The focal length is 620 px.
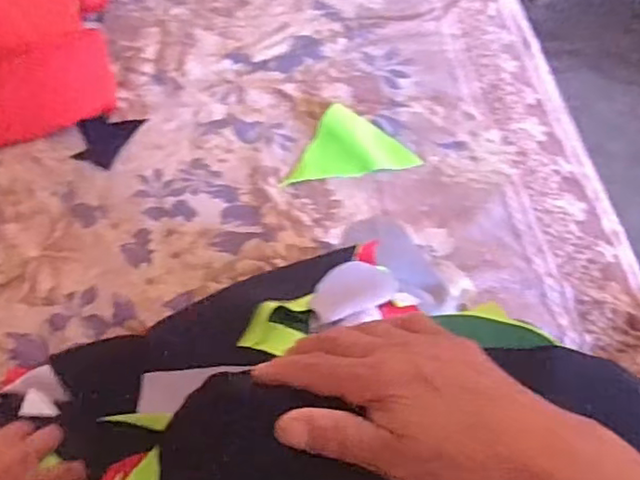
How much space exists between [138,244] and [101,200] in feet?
0.263

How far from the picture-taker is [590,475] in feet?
0.848

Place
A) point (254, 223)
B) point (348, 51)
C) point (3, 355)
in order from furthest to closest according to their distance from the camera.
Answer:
point (348, 51), point (254, 223), point (3, 355)

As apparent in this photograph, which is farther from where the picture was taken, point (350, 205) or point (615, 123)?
point (615, 123)

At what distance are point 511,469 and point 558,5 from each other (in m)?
2.361

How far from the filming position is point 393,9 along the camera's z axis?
109.2 cm

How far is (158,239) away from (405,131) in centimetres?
39.4

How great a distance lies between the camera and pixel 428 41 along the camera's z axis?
1.055 metres

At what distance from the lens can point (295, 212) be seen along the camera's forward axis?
80.0 centimetres

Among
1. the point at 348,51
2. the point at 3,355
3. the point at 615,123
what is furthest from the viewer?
the point at 615,123

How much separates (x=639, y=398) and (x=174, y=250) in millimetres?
518

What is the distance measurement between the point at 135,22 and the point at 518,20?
649 millimetres

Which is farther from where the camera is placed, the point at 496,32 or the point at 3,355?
the point at 496,32

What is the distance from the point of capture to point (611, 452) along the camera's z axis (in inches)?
10.57

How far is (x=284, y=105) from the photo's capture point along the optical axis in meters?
0.914

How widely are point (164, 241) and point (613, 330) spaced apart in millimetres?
547

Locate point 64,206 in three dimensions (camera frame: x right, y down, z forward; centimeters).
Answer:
(-30.9, -3.9, 73.2)

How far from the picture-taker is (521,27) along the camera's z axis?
3.693 feet

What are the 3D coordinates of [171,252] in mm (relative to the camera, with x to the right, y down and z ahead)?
(-179, 16, 732)

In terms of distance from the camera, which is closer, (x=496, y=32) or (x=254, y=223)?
(x=254, y=223)

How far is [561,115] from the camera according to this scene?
1.015m

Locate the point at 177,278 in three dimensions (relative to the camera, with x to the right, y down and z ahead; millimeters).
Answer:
(-168, 47, 715)

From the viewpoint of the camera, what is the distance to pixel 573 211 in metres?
0.877
